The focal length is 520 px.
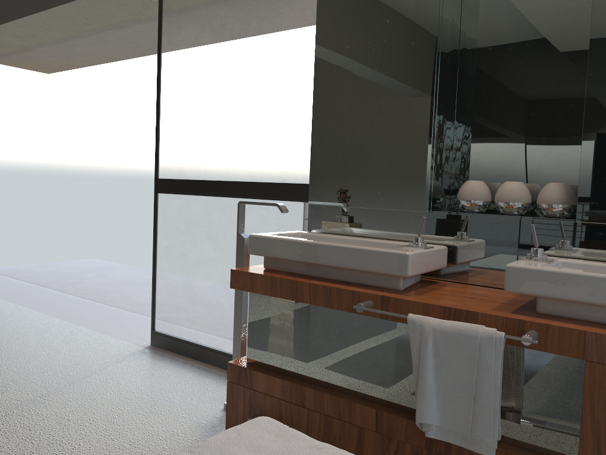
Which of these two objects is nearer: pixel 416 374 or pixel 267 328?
pixel 416 374

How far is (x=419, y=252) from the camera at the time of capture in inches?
72.9

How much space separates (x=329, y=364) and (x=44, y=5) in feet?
11.8

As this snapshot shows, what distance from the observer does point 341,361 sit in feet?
6.41

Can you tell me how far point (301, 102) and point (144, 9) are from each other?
5.92ft

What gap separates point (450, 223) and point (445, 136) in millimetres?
394

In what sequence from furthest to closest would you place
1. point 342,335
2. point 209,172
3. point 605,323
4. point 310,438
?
point 209,172 → point 342,335 → point 605,323 → point 310,438

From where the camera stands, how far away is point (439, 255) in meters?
2.00

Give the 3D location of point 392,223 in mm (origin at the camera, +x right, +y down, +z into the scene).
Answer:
(389, 4, 2274)

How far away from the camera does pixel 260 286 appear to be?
83.4 inches

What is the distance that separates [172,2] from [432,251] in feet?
26.9

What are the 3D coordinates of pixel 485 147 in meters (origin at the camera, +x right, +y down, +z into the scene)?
(0.78, -0.32, 2.24)

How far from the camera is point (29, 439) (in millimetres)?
2121

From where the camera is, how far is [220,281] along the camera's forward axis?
543cm

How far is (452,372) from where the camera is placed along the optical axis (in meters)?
1.56

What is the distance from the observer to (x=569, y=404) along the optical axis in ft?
4.92

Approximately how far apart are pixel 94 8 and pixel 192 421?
10.1ft

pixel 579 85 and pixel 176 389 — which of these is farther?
pixel 176 389

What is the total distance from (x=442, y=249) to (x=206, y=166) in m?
4.04

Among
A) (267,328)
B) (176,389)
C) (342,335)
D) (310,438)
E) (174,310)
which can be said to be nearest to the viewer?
(310,438)

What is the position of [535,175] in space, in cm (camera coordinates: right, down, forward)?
(94, -19, 213)

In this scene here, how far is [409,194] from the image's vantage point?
2204mm

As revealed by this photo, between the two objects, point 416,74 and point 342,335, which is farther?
point 416,74
